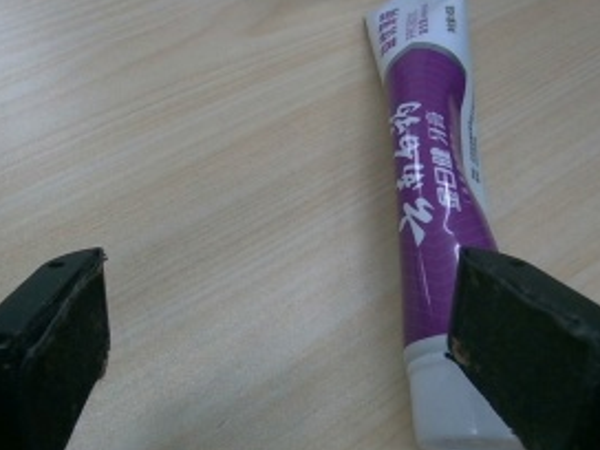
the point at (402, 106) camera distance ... 167 mm
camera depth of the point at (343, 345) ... 141 mm
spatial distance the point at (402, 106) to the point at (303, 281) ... 68 mm
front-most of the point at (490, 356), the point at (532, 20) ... the point at (490, 356)
